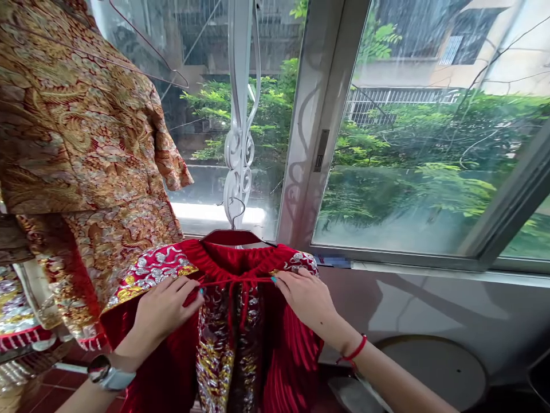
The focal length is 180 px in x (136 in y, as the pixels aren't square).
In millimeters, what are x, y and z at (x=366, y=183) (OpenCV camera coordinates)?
(1676, -566, 3633)

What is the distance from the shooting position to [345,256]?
88.7cm

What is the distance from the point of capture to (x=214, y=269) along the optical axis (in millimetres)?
362

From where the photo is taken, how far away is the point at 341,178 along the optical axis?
3.44 meters

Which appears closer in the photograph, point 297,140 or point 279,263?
point 279,263

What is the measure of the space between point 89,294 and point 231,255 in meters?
0.38

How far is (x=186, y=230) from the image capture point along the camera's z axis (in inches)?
31.88

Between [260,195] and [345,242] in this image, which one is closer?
[260,195]

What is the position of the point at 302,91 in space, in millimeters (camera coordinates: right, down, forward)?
(83, -473, 576)

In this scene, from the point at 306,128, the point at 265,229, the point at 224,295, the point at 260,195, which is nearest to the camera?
the point at 224,295

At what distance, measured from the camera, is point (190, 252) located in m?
0.35

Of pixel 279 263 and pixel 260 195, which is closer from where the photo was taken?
pixel 279 263

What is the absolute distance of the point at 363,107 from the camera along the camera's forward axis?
20.390 feet

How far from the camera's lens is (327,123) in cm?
61.6

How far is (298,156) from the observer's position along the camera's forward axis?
66.7cm

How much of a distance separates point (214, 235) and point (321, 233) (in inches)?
23.34

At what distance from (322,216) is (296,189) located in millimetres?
1591

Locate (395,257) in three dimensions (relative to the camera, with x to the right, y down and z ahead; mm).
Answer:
(527, 298, 886)

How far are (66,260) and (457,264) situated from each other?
1.38 metres

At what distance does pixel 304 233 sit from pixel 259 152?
4.80 meters

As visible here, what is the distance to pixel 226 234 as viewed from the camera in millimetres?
365

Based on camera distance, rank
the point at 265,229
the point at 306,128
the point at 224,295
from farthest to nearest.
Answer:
the point at 265,229, the point at 306,128, the point at 224,295

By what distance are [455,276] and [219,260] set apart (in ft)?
3.50
